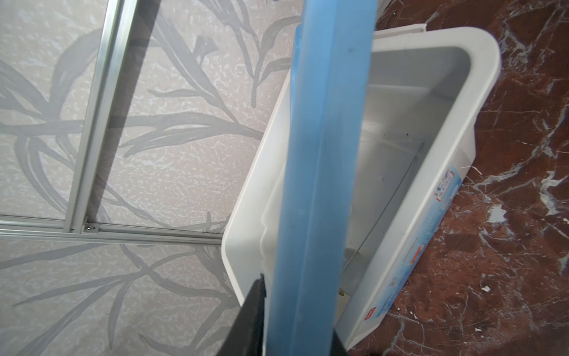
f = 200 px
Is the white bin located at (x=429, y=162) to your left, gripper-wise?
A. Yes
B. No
B.
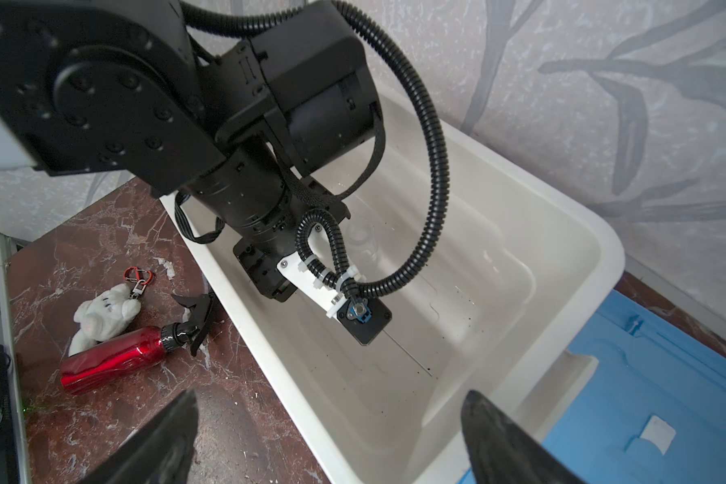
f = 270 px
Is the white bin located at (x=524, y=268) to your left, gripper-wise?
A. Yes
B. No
B.
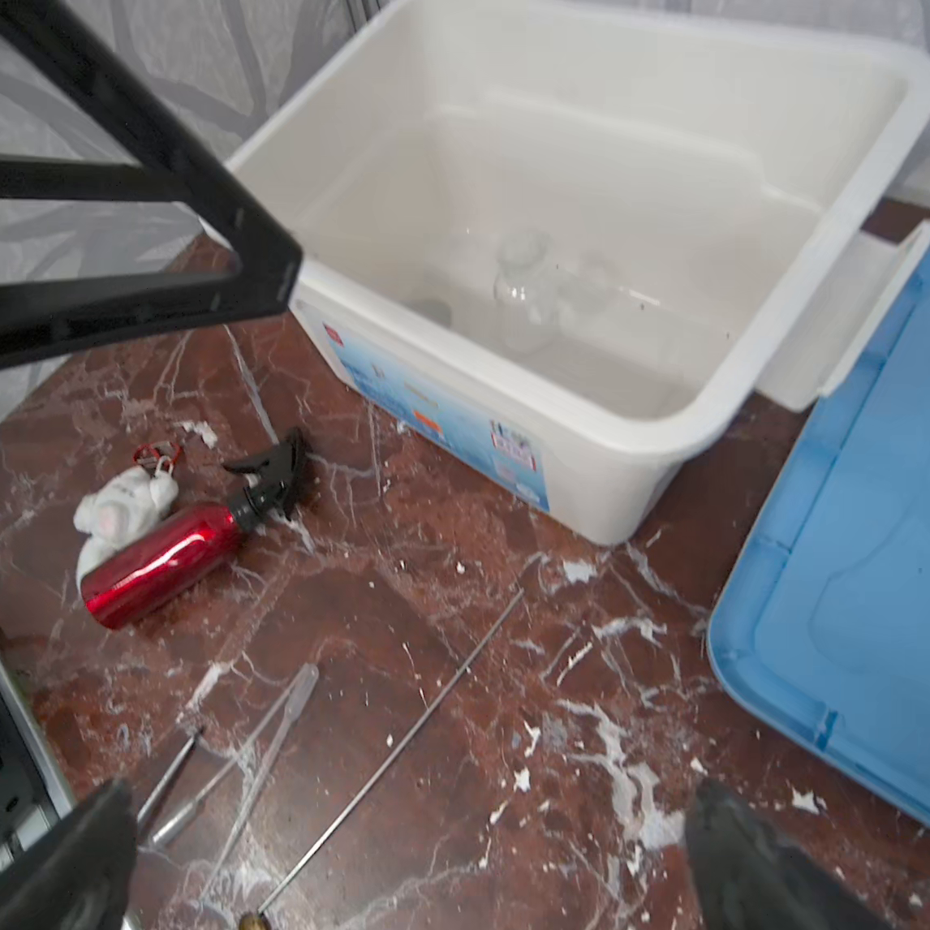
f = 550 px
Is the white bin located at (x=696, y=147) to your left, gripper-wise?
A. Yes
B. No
B.
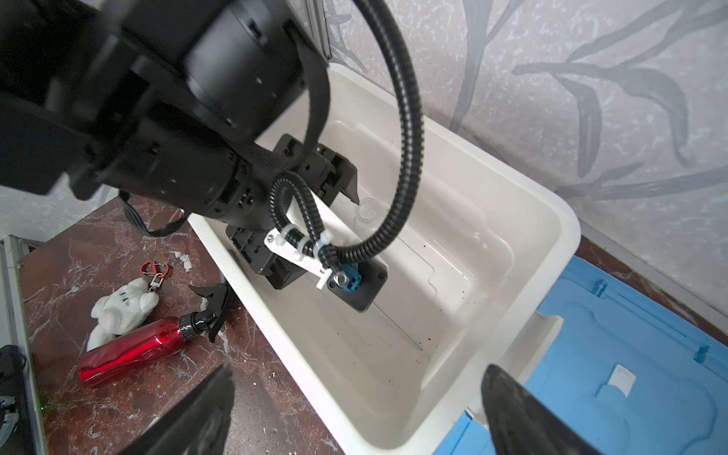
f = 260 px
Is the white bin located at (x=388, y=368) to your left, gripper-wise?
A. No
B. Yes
A.
